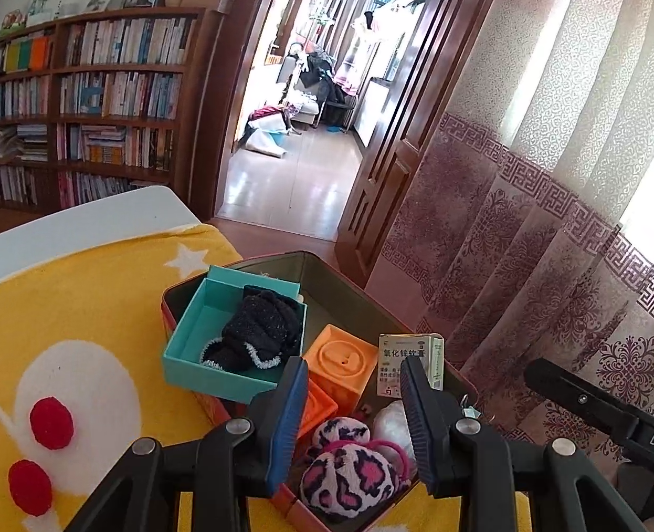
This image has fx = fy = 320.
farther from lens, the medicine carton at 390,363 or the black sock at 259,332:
the medicine carton
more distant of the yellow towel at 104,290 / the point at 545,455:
the yellow towel at 104,290
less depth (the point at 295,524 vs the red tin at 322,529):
the red tin at 322,529
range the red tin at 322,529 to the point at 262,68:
325 cm
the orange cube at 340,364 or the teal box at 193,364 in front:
the teal box
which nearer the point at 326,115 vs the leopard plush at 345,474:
the leopard plush at 345,474
